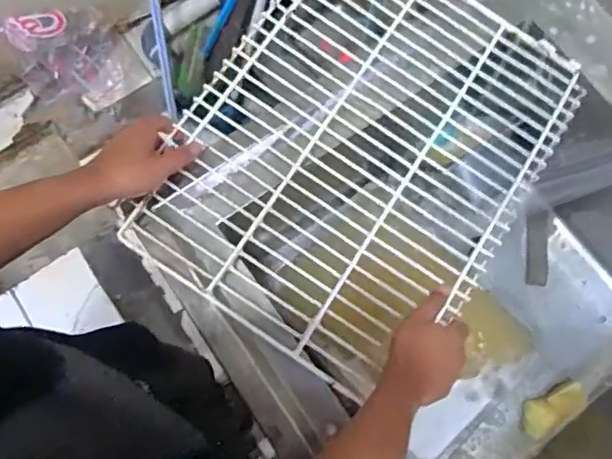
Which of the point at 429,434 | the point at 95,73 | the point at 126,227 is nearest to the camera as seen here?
the point at 126,227

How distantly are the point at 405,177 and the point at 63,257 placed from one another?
3.393 feet

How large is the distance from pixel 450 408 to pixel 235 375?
15.51 inches

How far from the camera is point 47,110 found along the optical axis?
148.0cm

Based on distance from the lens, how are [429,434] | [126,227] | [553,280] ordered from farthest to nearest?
[553,280]
[429,434]
[126,227]

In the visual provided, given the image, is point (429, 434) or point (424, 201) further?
point (429, 434)

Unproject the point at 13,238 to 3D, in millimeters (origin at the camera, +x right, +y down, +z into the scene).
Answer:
(-249, 7, 491)

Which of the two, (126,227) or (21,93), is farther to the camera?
(21,93)

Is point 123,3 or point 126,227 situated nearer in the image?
point 126,227

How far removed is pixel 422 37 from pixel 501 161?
0.19m

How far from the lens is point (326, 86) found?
2.213 feet

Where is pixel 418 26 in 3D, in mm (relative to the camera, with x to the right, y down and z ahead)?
(144, -260, 697)

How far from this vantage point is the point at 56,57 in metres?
1.41

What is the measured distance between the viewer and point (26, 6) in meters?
1.31

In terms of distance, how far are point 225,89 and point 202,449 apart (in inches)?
16.05

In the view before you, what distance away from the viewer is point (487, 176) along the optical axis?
0.66 m

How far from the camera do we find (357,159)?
0.67m

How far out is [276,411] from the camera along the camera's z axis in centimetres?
59.4

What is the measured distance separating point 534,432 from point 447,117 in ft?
1.62

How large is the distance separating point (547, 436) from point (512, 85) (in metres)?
0.52

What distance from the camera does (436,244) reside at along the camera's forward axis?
645 mm

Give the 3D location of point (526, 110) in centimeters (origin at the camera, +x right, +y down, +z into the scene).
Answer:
(27.8, -15.0, 68.7)

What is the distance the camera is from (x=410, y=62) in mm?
688
